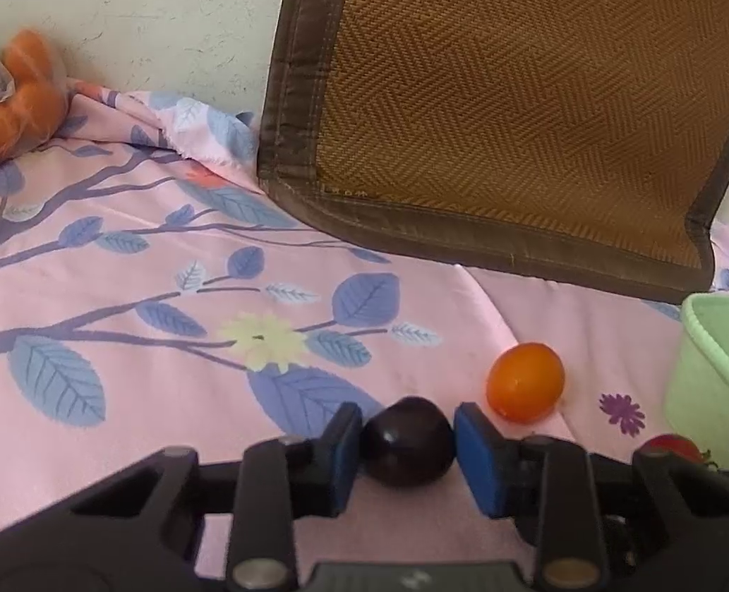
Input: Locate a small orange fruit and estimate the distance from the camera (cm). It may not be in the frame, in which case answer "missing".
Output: x=524, y=381, 18.3 cm
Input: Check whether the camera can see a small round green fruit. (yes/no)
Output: no
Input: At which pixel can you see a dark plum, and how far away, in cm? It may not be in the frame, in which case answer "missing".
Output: x=408, y=442, 14.5 cm
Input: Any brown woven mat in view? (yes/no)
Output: yes
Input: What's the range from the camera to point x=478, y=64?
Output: approximately 30.5 cm
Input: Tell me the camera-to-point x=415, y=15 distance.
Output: approximately 28.4 cm
